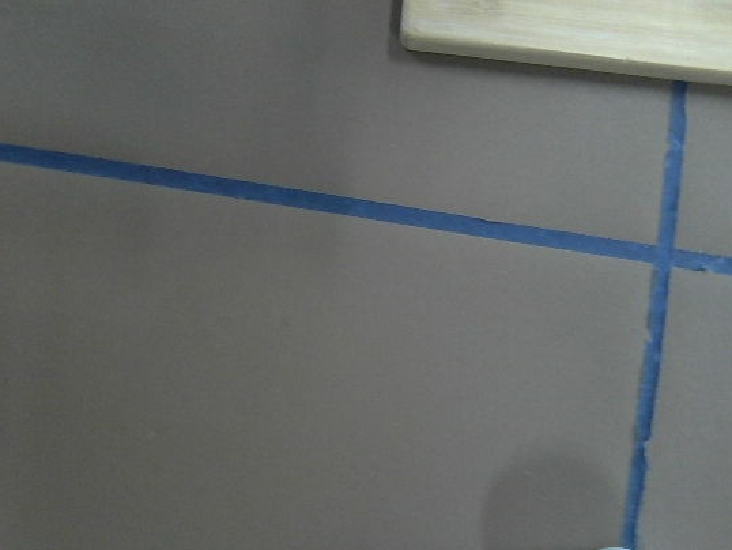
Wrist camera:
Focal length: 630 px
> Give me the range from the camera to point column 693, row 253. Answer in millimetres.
343 millimetres
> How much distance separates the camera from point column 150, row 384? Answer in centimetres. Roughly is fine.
34 centimetres
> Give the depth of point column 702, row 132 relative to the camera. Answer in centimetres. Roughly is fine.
35 centimetres
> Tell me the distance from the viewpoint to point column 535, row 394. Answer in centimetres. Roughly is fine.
34 centimetres
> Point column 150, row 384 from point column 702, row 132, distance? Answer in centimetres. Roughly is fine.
33 centimetres
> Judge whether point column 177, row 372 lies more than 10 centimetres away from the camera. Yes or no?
yes
